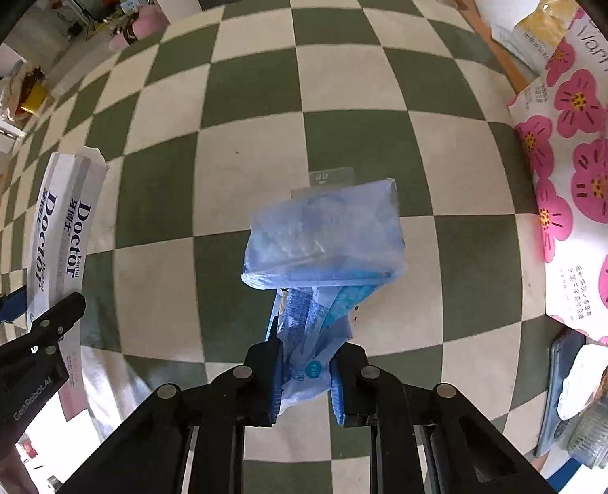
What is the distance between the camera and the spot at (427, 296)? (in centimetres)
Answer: about 12.5 cm
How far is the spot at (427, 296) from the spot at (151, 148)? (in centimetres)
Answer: about 20.8 cm
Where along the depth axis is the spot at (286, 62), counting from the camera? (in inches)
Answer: about 5.9 in
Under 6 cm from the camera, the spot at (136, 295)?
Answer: nope
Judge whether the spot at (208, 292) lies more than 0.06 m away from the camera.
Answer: yep
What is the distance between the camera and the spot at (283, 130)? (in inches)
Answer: about 5.6 in
